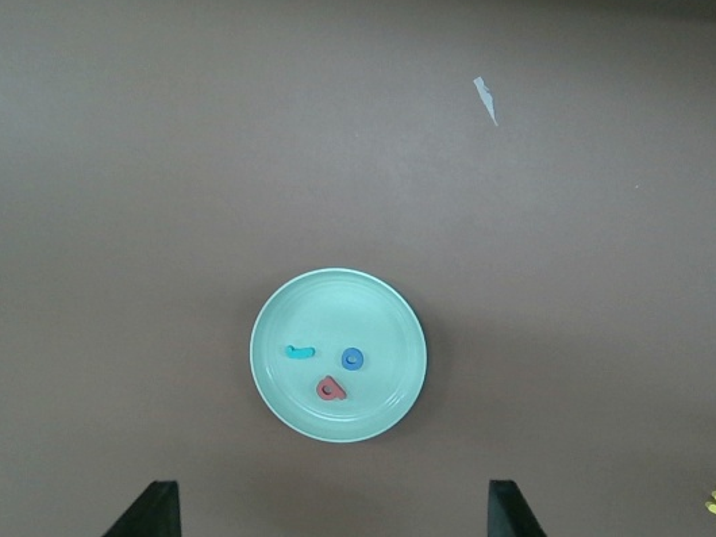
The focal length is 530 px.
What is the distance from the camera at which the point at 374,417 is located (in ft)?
1.92

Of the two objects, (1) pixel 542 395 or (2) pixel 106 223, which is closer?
(1) pixel 542 395

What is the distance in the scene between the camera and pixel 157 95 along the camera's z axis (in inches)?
23.56

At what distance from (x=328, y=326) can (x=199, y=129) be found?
265 millimetres

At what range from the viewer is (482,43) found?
554 millimetres

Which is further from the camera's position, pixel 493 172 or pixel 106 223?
pixel 106 223

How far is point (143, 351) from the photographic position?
62.6 centimetres

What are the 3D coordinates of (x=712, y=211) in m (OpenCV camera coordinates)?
(0.373, -0.059, 0.542)

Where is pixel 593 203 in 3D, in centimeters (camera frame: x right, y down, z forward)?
(25.1, -6.9, 55.5)

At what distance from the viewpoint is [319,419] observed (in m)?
0.59

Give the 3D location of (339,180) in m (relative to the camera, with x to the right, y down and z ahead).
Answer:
(-0.020, -0.096, 0.583)

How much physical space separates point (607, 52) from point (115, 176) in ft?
1.81

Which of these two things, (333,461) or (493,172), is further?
(333,461)

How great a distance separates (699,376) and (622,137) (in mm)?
273

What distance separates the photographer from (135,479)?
64.1cm

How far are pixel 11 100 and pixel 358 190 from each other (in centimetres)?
41.7

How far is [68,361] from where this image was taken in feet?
2.09

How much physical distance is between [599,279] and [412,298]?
203mm

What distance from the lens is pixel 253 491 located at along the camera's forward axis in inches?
24.61

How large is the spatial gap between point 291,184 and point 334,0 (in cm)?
19.9

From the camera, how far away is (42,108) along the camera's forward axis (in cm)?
61.5
